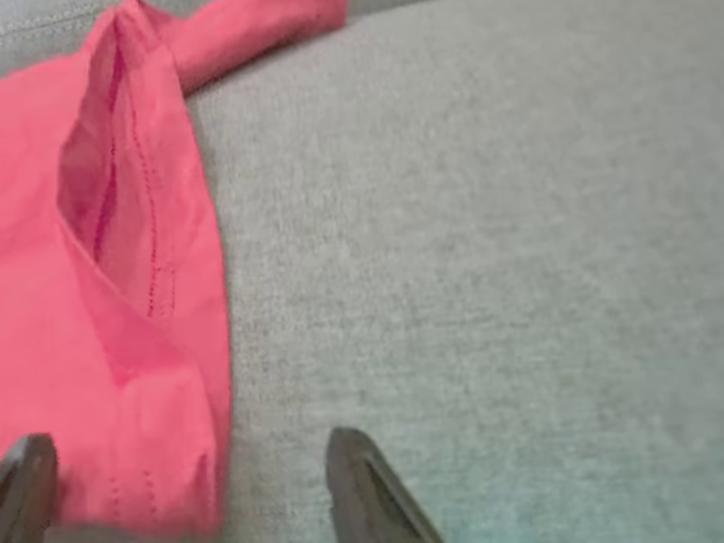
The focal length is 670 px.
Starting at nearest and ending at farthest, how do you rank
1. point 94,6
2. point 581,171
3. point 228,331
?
point 228,331
point 581,171
point 94,6

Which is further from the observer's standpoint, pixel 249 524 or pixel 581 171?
pixel 581 171

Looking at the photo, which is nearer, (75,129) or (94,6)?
(75,129)

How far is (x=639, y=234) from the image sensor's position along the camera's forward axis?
0.152 m

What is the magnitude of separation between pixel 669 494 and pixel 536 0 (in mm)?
176

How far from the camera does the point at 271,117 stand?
203 mm

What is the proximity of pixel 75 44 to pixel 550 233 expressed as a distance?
1.106ft

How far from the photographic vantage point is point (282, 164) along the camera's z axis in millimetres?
183

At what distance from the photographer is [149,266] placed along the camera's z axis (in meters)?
0.151

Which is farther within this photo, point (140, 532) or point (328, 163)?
point (328, 163)

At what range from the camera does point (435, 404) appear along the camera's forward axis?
124mm

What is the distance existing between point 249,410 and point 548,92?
11.9 cm

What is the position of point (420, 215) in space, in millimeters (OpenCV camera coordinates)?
(12, -12, 162)

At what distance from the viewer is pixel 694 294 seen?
0.140 m

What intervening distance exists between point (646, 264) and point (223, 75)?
5.76 inches

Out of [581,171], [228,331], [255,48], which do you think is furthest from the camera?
[255,48]

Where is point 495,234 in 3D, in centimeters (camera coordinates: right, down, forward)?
(2.7, -0.7, 15.5)

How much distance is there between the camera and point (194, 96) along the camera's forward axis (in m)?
0.222

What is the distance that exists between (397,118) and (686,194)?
0.230ft

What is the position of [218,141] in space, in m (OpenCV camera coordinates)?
(-0.041, -0.037, 0.196)

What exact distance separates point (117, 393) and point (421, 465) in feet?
0.183

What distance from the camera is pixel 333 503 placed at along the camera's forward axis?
3.72 inches

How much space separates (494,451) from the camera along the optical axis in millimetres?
116
